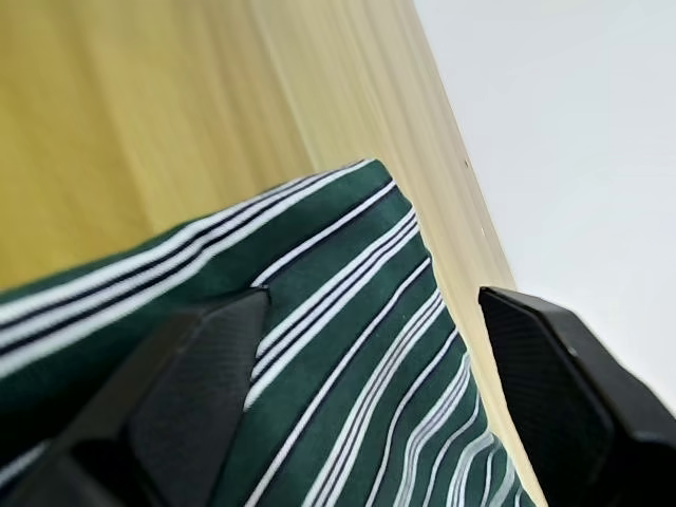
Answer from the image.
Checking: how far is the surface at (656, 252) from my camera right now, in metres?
0.483
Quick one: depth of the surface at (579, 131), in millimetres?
488
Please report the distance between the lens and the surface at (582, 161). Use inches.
19.7
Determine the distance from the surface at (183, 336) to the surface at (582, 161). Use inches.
24.5
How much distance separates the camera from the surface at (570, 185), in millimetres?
517
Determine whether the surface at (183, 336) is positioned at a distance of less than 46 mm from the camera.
no
